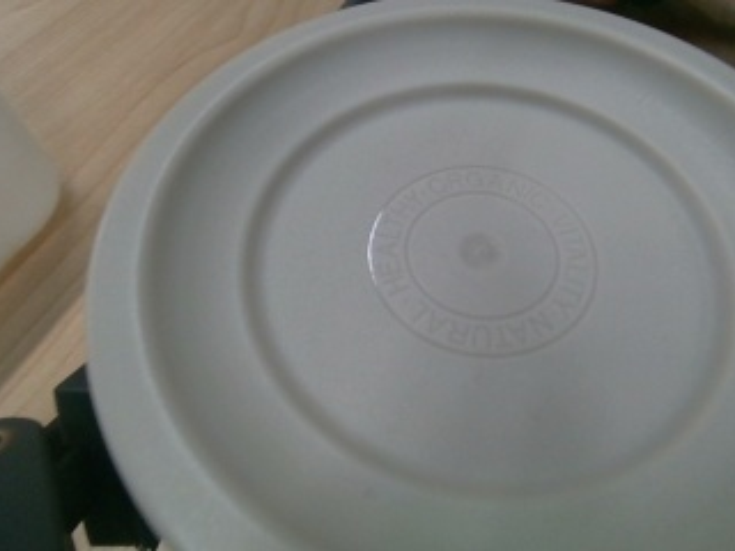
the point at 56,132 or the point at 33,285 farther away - The point at 56,132.
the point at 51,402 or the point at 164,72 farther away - The point at 164,72.
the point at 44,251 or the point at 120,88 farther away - The point at 120,88.
